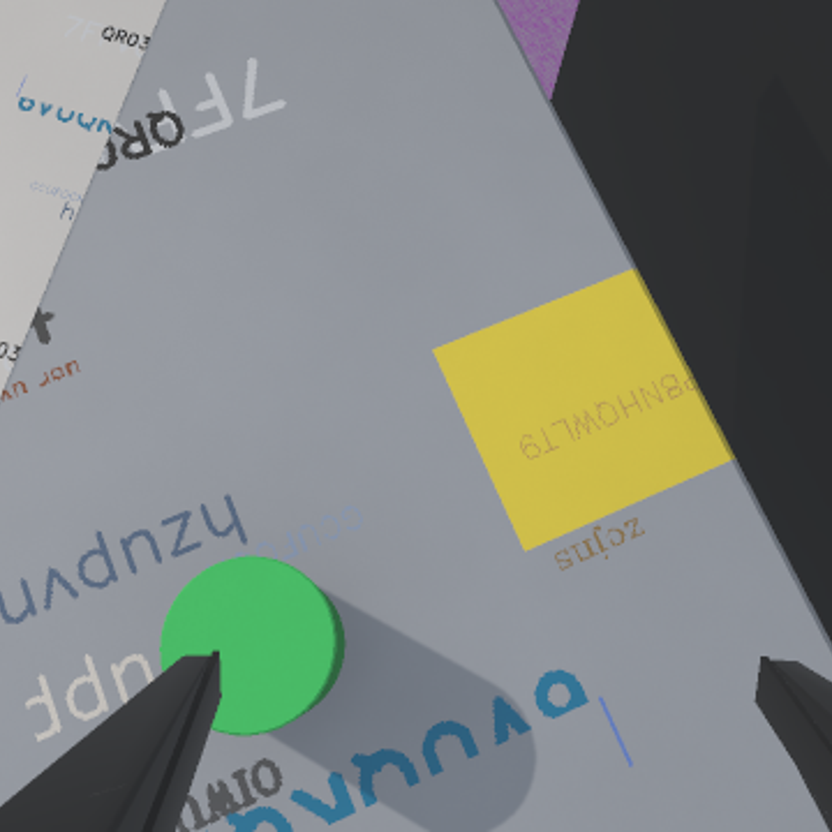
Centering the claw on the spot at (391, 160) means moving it 1.3 cm to the left and 6.1 cm up.
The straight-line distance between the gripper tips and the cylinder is 6.6 cm.
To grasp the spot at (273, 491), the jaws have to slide left.
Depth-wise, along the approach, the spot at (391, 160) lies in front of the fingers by 13.7 cm.
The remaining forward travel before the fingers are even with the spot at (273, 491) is 9.6 cm.
